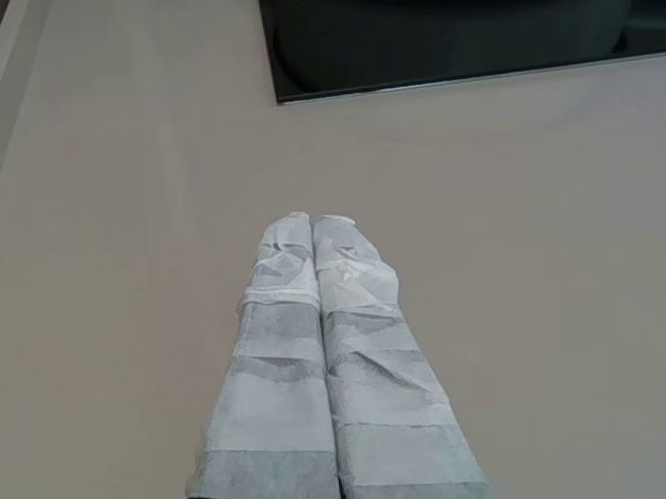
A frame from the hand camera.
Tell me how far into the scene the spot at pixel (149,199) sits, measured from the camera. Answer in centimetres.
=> ~34.7 cm
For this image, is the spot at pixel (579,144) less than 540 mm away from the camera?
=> yes
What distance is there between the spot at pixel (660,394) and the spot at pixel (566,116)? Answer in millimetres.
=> ~181 mm
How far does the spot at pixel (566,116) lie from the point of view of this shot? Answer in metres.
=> ~0.384 m
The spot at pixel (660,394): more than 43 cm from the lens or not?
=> no
